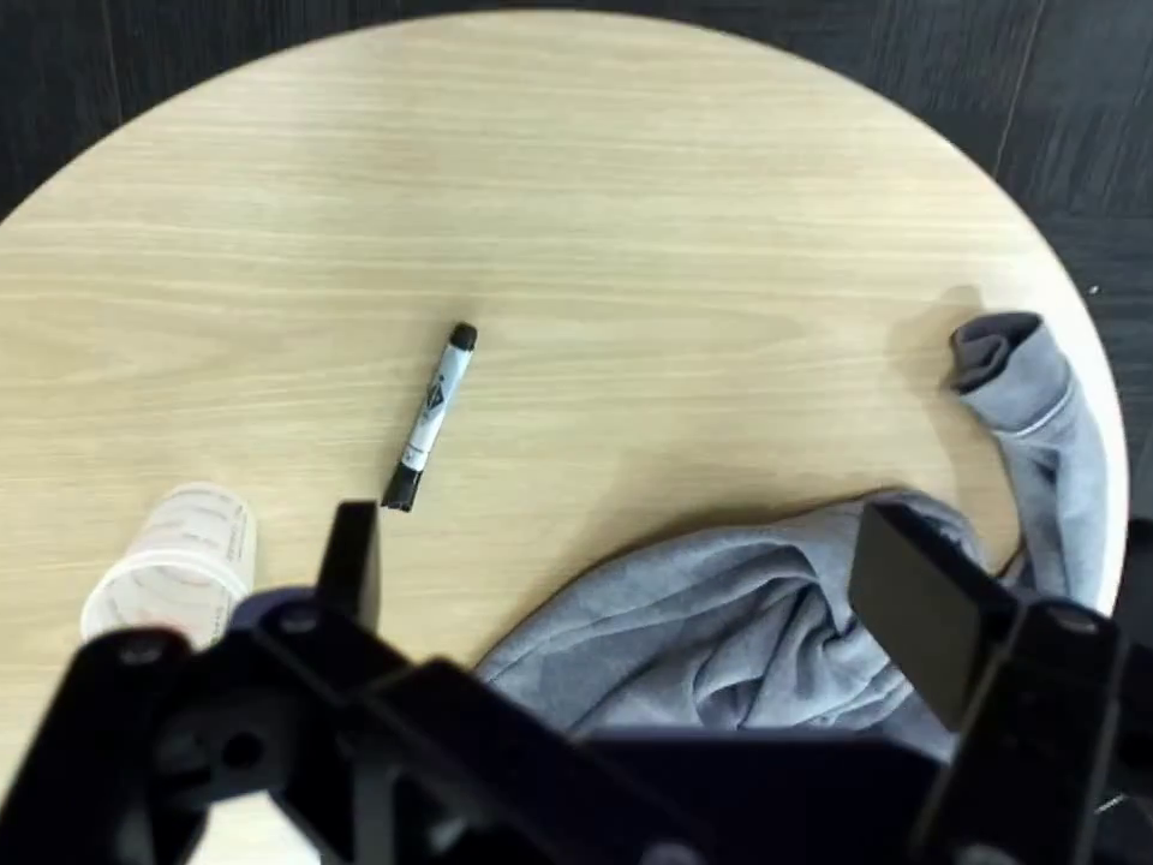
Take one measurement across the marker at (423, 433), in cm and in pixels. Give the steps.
Real span ≈ 12.8 cm
Edge pixels: (394, 508), (467, 324)
Apparent span = √((467 − 394)² + (508 − 324)²) = 198 px
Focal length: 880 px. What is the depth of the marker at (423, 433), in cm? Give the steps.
Depth = focal length × real span ÷ apparent span = 880 × 12.8 ÷ 198 = 56.9 cm
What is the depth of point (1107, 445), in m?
0.60
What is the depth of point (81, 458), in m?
0.56
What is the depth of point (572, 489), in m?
0.59
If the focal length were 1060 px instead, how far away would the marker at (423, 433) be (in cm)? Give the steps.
Depth = focal length × real span ÷ apparent span = 1060 × 12.8 ÷ 198 = 68.5 cm
